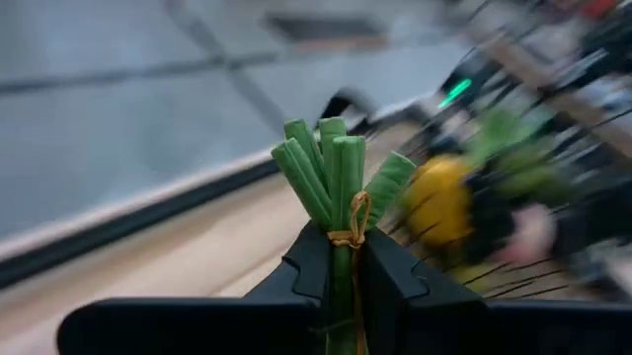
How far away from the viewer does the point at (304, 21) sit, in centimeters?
About 267.1 cm.
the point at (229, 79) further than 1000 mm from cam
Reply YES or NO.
YES.
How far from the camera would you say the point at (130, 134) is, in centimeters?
About 138.1 cm.
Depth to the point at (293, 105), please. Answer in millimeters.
About 1915 mm.
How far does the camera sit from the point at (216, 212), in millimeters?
About 359 mm.
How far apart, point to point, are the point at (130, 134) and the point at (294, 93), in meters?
About 0.968 m.
